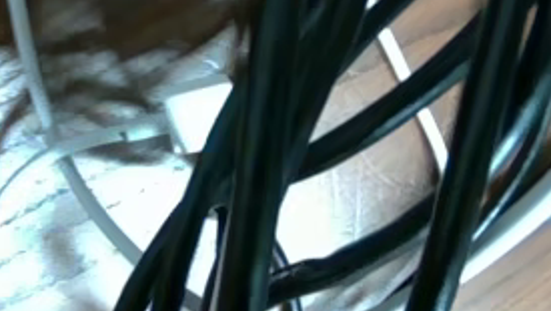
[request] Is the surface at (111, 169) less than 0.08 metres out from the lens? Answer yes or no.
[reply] No.
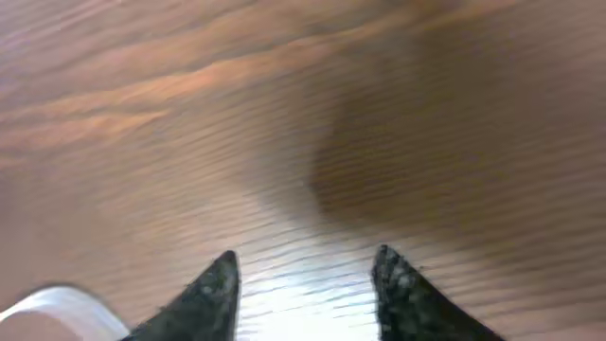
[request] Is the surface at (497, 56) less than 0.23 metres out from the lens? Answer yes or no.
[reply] Yes.
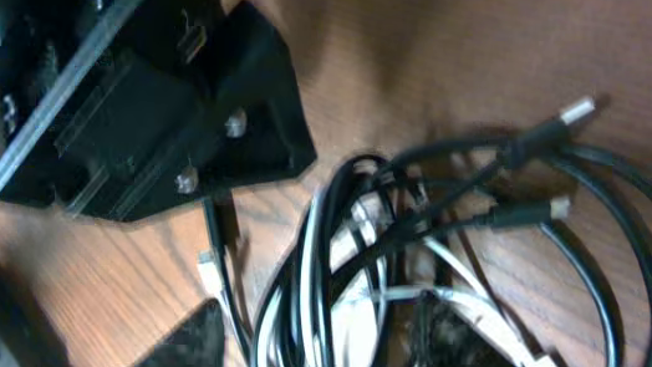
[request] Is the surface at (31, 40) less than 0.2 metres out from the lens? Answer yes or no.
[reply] Yes.
